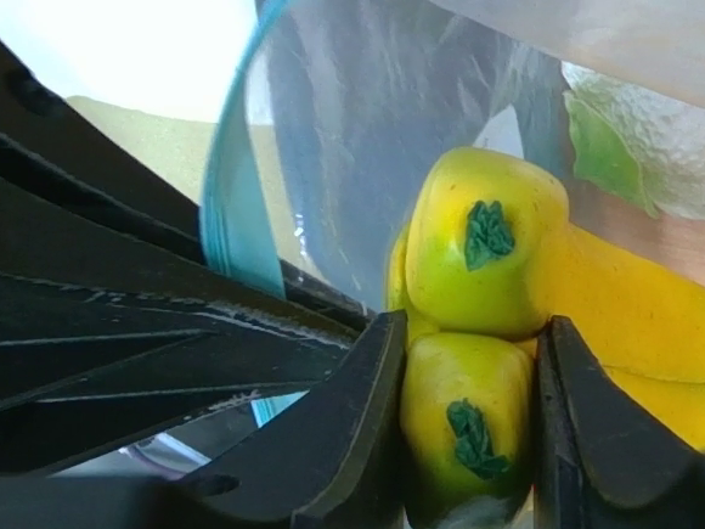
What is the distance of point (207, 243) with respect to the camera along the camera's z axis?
0.457 ft

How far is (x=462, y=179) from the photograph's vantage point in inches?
4.61

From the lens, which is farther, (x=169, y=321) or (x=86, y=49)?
(x=86, y=49)

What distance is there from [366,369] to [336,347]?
4.0cm

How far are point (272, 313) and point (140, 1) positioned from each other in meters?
0.210

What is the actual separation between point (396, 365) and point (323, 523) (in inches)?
2.28

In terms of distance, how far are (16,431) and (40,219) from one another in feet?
0.178

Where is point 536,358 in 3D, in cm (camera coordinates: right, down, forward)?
(2.9, 1.5, 12.0)

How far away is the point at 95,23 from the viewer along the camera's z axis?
33.2cm

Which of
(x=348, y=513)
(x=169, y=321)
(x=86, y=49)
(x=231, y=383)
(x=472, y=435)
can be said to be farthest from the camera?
(x=86, y=49)

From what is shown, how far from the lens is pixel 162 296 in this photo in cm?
13.0

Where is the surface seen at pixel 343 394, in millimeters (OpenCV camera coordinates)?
(-1, 17, 102)

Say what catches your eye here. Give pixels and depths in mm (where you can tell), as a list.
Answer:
- cauliflower (684, 150)
- yellow banana (464, 434): 107 mm

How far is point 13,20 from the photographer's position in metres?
0.366

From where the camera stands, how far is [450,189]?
118mm

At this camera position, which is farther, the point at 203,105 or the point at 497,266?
the point at 203,105

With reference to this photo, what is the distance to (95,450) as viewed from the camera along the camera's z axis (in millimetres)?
158

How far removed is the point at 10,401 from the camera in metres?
0.140
